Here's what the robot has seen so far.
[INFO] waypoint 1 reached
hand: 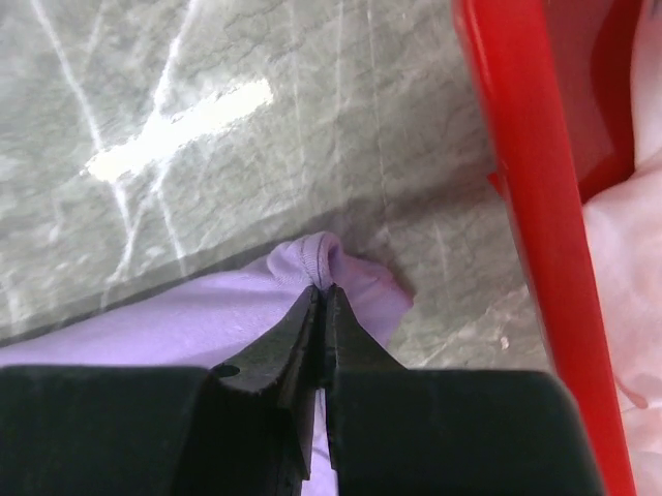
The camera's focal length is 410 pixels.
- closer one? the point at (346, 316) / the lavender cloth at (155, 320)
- The point at (346, 316)
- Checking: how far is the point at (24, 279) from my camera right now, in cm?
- 20.6 centimeters
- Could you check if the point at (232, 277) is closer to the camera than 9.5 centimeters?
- No
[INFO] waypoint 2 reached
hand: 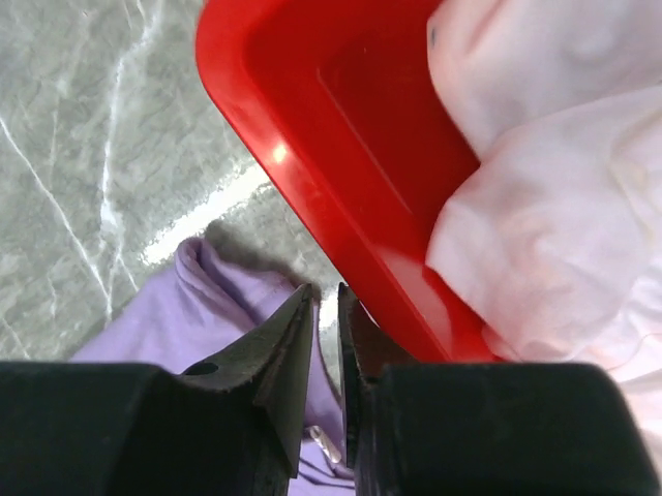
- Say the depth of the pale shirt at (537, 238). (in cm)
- 16.5 centimeters
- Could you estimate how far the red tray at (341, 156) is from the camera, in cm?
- 14.8 centimeters
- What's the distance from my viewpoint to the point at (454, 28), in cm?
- 14.6 centimeters
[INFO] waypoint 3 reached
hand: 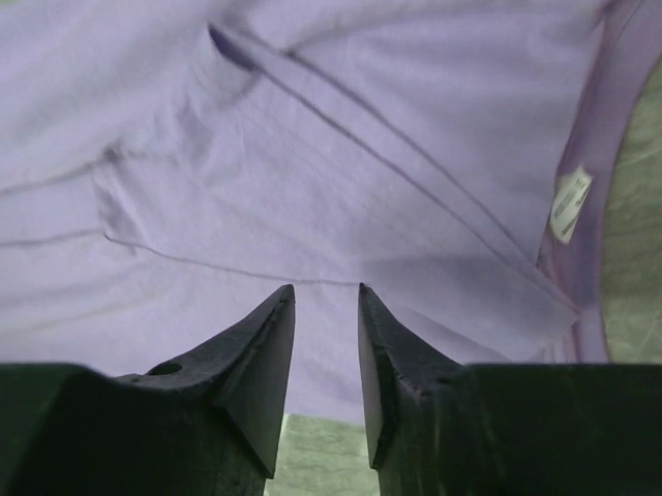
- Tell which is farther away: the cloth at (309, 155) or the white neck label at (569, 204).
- The cloth
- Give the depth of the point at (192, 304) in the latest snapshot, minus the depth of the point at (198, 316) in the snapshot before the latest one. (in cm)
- 3.5 centimeters
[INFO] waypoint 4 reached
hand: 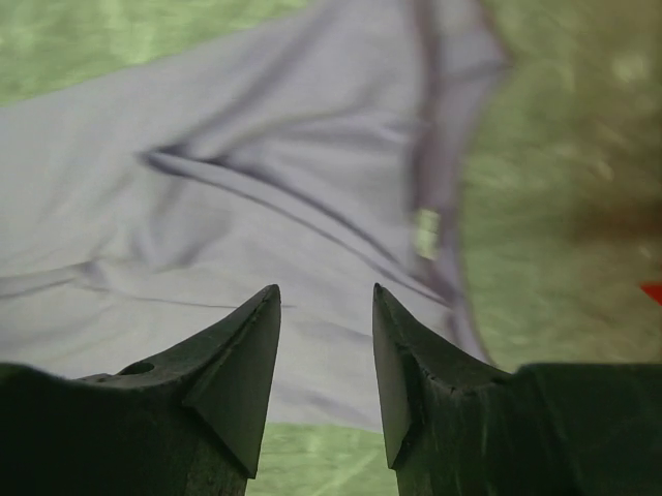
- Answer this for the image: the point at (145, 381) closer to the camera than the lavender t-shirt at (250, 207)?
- Yes
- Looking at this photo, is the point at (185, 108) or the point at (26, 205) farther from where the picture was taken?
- The point at (26, 205)
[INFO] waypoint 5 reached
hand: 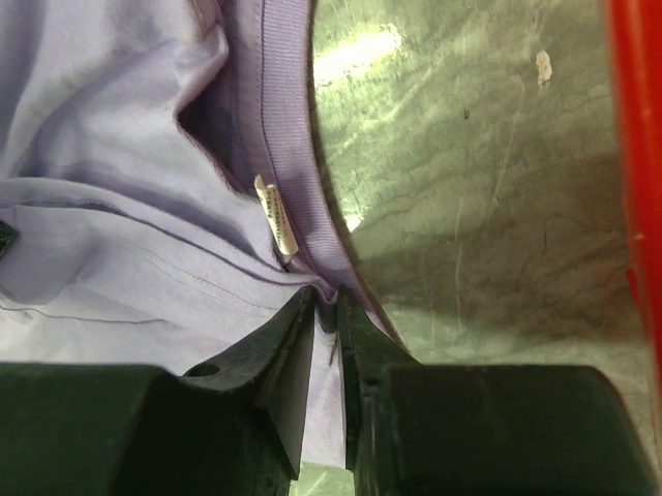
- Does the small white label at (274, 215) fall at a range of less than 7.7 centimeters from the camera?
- No
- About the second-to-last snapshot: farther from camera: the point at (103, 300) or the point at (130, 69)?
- The point at (103, 300)
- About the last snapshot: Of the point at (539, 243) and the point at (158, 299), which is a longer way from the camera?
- The point at (158, 299)
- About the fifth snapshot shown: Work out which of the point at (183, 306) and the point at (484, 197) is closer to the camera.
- The point at (484, 197)
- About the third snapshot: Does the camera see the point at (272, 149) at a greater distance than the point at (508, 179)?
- Yes
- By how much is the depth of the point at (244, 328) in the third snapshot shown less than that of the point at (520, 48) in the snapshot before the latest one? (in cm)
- 8.7 centimeters
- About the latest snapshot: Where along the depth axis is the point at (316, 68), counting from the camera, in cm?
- 12.4 centimeters
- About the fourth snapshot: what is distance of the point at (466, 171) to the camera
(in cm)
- 20.8 centimeters
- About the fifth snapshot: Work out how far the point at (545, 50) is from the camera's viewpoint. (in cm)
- 10.0 centimeters
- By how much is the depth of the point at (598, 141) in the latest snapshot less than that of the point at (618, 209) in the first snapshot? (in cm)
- 4.6 centimeters
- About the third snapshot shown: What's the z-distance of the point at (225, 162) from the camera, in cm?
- 20.3 centimeters
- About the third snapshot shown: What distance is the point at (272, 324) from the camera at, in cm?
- 10.4 centimeters
